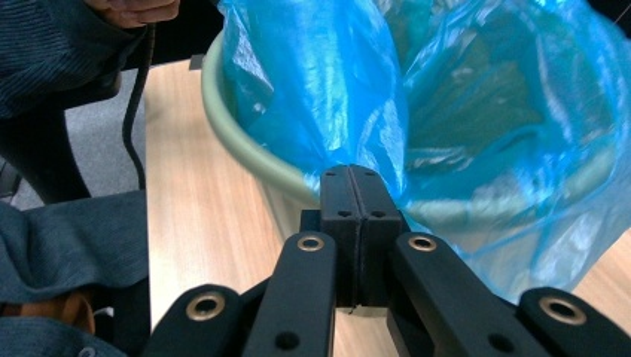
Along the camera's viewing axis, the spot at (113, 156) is 1.267m out.
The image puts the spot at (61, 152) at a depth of 0.470m.
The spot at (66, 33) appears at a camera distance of 0.309m.
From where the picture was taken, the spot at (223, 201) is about 0.360m away.
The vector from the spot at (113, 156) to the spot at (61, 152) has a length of 0.902m.
